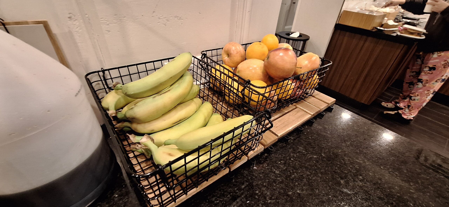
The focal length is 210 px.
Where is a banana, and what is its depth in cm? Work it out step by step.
Position in the image: (212, 134)
Edges: (141, 142), (254, 121)
Span in pixels = √((254 − 141)² + (142 − 121)²) = 115 px
True span ≈ 19.3 cm
Distance = focal length × true span ÷ span in pixels = 210 × 19.3 ÷ 115 = 35.2 cm
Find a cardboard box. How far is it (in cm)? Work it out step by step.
Position in the image: (362, 18)
Edges: (340, 17), (383, 19)
Span in pixels = √((383 − 340)² + (19 − 17)²) = 43 px
True span ≈ 23.8 cm
Distance = focal length × true span ÷ span in pixels = 210 × 23.8 ÷ 43 = 116.2 cm
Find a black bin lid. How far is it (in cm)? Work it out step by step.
Position in the image: (289, 38)
Edges: (277, 33), (310, 38)
Span in pixels = √((310 − 277)² + (38 − 33)²) = 33 px
True span ≈ 14.0 cm
Distance = focal length × true span ÷ span in pixels = 210 × 14.0 ÷ 33 = 89.1 cm
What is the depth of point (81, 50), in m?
0.467
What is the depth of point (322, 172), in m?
0.462
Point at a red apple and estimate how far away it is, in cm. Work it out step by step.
Position in the image: (280, 63)
Edges: (267, 72), (295, 54)
Span in pixels = √((295 − 267)² + (72 − 54)²) = 33 px
True span ≈ 8.1 cm
Distance = focal length × true span ÷ span in pixels = 210 × 8.1 ÷ 33 = 51.5 cm
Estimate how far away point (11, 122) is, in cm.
25.9
